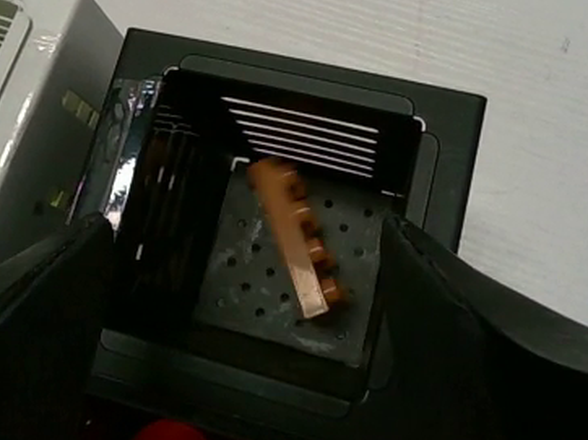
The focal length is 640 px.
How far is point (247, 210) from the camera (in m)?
0.281
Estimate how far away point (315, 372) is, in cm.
19.0
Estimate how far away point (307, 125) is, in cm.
20.9
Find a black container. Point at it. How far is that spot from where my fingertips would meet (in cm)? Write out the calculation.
Where the fingertips would meet: at (244, 229), depth ≈ 14.9 cm
Black container: at (194, 296), depth ≈ 26.6 cm
Ahead = object depth - fingertip depth = 26.6 - 14.9 = 11.7 cm
Right of the fingertips ≈ -2.6 cm
Down from the fingertips ≈ 4.1 cm
Straight-line distance = √(ahead² + right² + down²) = √(11.7² + (-2.6)² + 4.1²) = 12.7 cm
